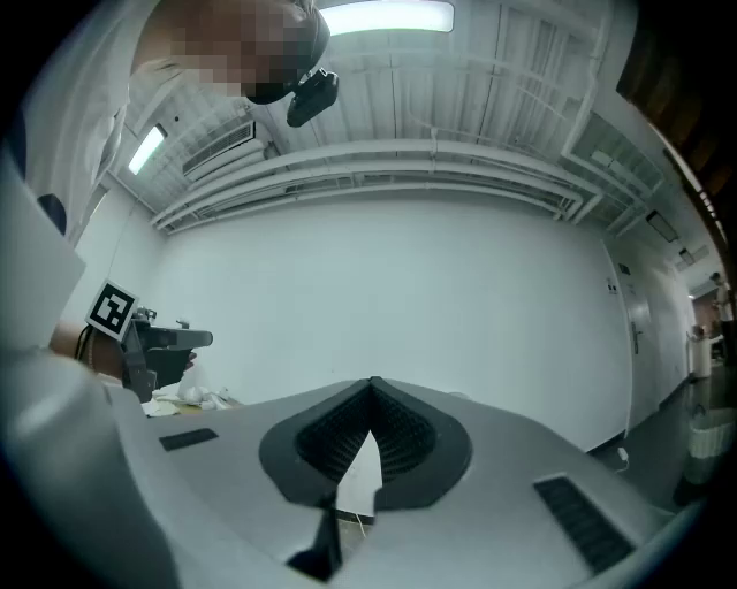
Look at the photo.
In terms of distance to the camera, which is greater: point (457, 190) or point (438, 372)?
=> point (457, 190)
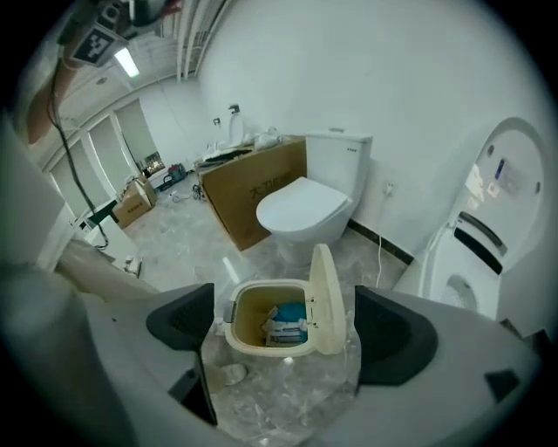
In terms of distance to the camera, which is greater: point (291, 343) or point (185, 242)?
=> point (185, 242)
